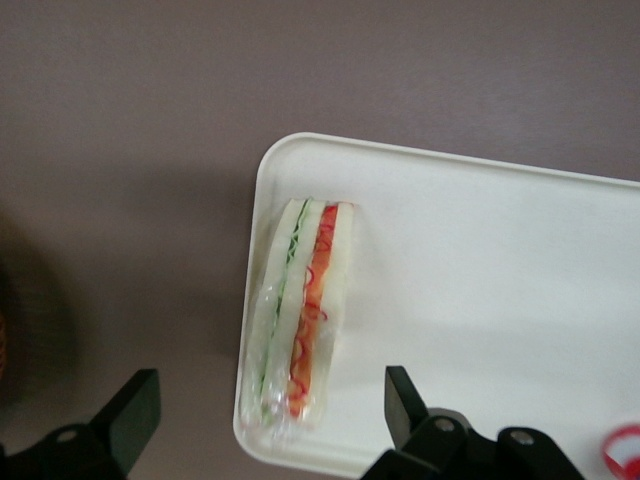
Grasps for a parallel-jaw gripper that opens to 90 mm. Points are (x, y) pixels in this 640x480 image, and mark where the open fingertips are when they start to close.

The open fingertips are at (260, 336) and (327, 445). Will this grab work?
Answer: No

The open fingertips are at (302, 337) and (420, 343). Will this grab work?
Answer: No

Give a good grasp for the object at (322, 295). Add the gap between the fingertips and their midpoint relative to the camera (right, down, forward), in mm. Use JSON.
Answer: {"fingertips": [[230, 361], [349, 366]], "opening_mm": 72, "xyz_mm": [-20, 71, 232]}

